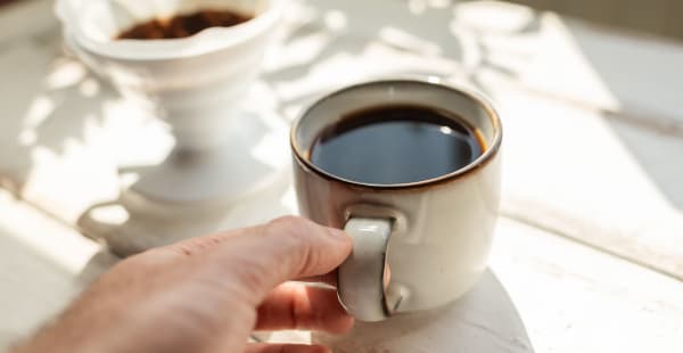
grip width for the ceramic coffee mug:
0.078 meters
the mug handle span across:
0.018 meters
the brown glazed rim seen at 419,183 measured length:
0.085 meters
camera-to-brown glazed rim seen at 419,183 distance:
0.438 meters
